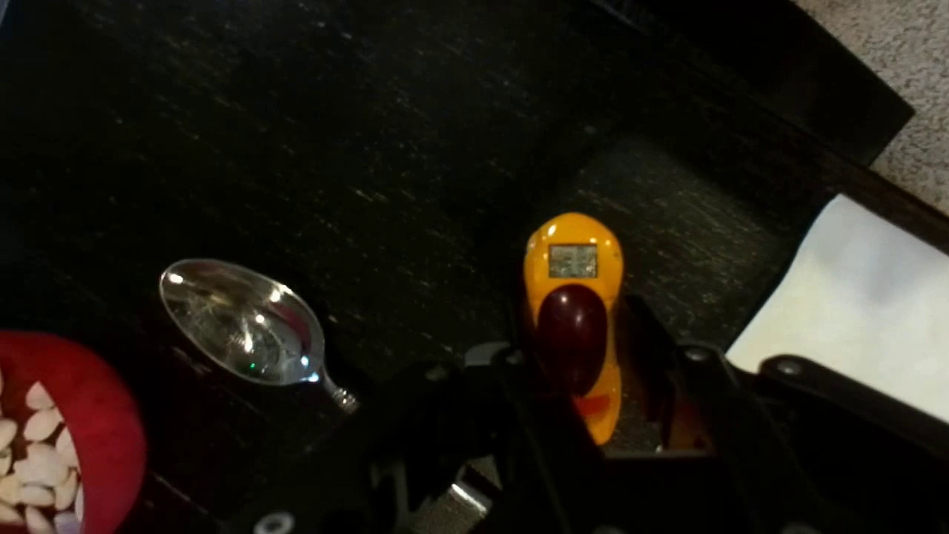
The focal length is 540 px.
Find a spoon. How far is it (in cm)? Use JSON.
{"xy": [242, 316], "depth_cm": 21.8}
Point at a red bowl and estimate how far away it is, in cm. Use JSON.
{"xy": [44, 358], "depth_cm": 21.3}
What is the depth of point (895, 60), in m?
0.547
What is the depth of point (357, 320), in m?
0.225
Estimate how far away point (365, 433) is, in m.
0.101
